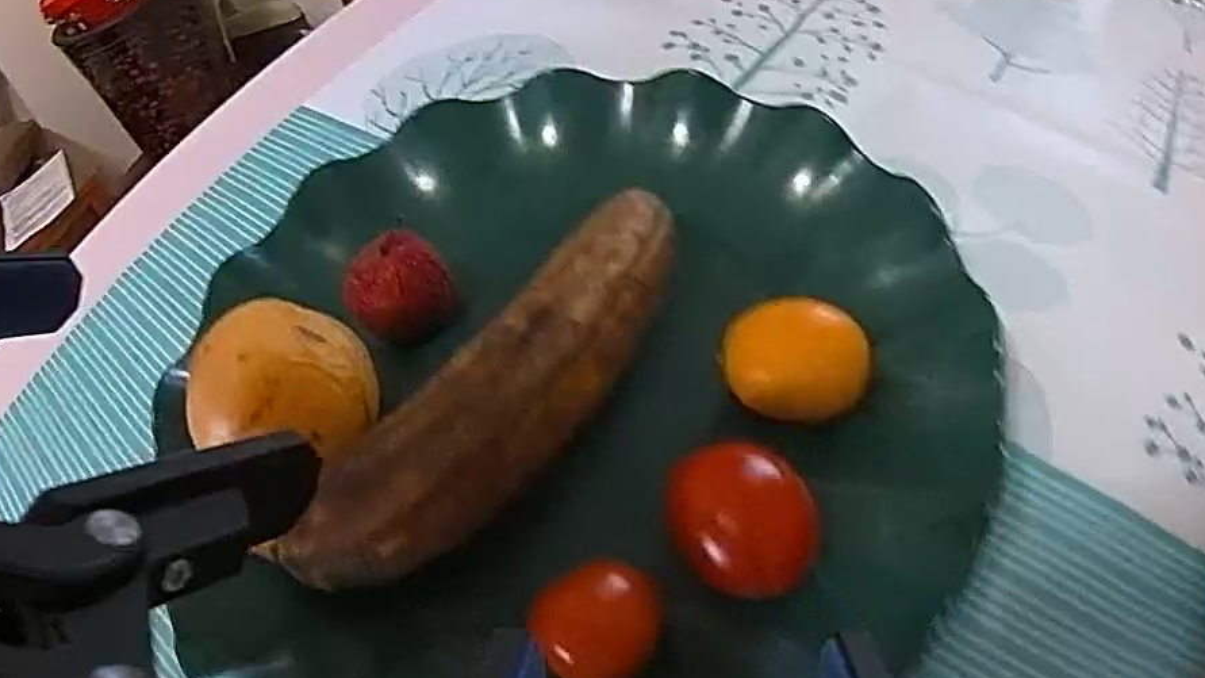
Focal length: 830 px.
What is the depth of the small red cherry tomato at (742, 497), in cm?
18.9
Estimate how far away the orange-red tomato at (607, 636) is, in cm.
18.2
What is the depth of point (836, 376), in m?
0.200
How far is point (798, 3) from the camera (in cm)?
32.7
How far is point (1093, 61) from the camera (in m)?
0.299
